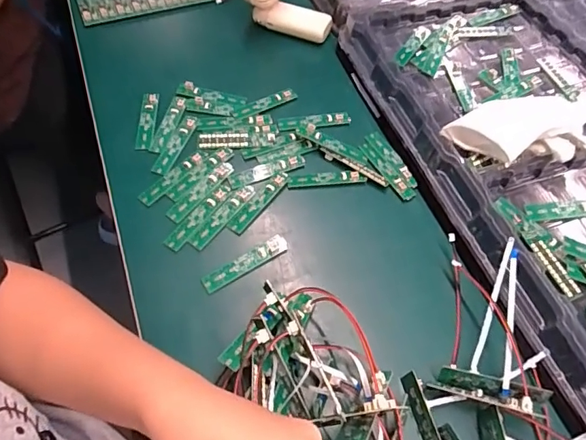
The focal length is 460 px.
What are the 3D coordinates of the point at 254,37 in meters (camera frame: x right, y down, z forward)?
(-0.052, -0.254, 0.627)

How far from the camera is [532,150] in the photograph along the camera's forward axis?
1.466 ft

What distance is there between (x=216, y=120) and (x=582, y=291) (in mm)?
400

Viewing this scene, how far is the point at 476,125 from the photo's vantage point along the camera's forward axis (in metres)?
0.455

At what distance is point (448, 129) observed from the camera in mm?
471

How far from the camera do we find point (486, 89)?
535 mm

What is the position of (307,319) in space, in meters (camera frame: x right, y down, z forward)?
(0.013, 0.085, 0.410)

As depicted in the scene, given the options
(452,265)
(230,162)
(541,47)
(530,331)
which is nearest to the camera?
(530,331)

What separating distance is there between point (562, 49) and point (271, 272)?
480 mm

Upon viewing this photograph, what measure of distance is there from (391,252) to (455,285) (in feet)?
0.216

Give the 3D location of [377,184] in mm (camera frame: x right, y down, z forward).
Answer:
(90, -39, 488)

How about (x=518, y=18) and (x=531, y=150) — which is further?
(x=518, y=18)

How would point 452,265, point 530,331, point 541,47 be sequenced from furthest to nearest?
point 541,47, point 452,265, point 530,331

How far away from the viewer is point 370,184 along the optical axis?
48.8 centimetres

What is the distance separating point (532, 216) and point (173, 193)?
1.155 ft

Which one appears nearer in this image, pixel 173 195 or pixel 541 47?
pixel 173 195

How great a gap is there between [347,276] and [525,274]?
0.154 meters

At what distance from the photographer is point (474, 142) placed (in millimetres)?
465

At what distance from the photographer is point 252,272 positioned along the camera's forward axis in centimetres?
43.5

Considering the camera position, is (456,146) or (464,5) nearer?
(456,146)

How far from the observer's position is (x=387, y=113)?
51.7cm

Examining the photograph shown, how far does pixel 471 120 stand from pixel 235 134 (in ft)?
0.822

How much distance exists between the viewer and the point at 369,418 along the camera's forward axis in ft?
1.069
